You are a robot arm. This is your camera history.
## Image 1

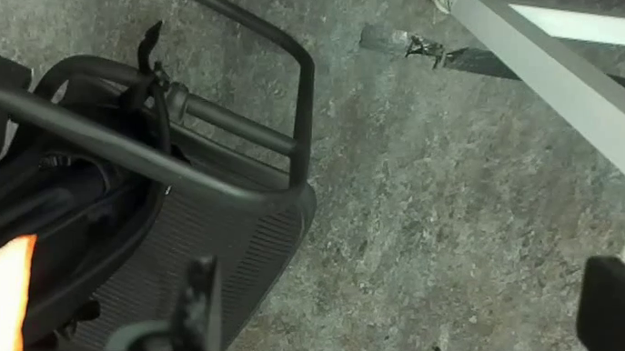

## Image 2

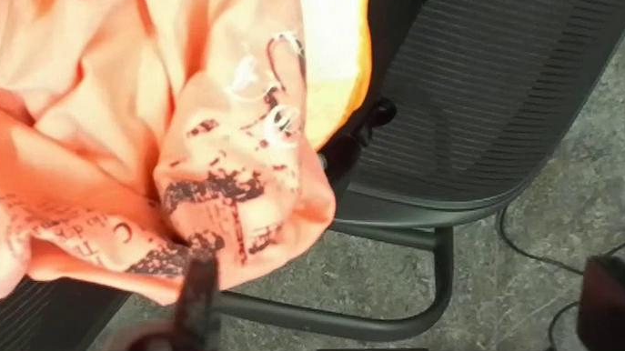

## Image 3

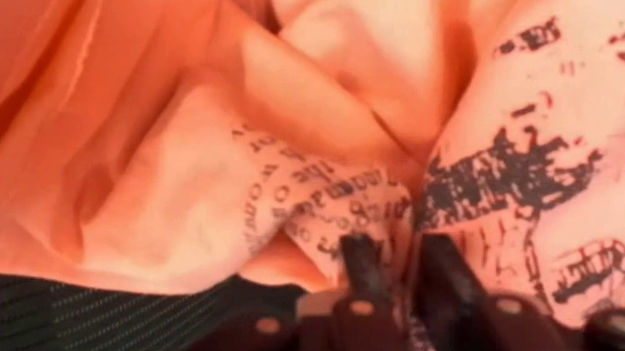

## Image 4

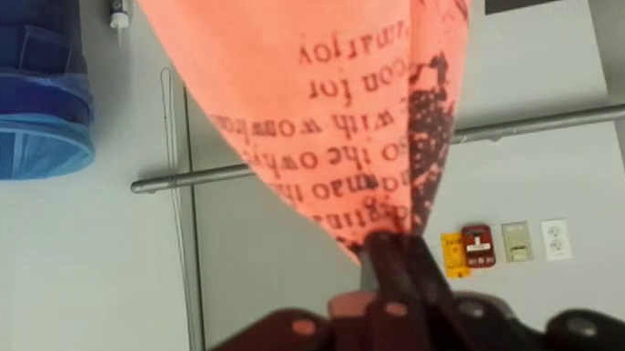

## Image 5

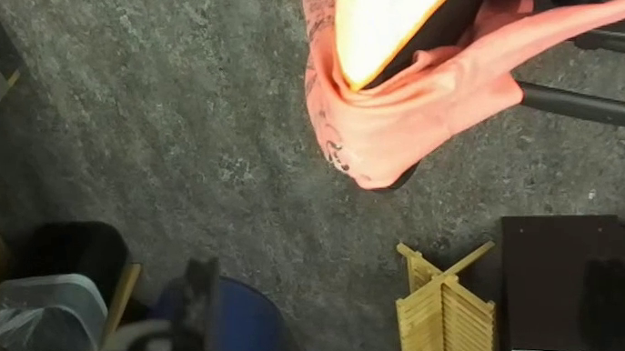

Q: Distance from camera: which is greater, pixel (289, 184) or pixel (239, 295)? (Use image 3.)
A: Between pixel (289, 184) and pixel (239, 295), the object deeper in the scene is pixel (239, 295).
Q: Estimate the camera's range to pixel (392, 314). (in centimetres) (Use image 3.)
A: Pixel (392, 314) appears at a camera distance of 13 cm.
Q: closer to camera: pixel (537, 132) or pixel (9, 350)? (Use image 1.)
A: Weighing pixel (537, 132) against pixel (9, 350) for camera distance, the nearer is pixel (9, 350).
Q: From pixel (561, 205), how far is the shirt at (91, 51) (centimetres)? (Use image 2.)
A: The direct distance between pixel (561, 205) and the shirt at (91, 51) works out to 133 cm.
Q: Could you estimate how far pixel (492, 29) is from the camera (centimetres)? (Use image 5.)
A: Pixel (492, 29) sits 62 cm from the camera.
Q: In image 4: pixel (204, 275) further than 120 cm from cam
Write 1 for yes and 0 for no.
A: 1
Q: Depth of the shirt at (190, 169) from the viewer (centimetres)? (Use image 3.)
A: Seen from the camera, the shirt at (190, 169) lies at a depth of 19 cm.
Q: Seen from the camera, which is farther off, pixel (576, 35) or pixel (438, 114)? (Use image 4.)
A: Between pixel (576, 35) and pixel (438, 114), the one lying at greater depth is pixel (576, 35).
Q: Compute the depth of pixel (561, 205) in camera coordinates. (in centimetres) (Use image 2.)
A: Along the camera's viewing axis, pixel (561, 205) is 148 cm out.
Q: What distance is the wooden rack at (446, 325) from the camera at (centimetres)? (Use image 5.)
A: The range from the camera to the wooden rack at (446, 325) is 210 cm.
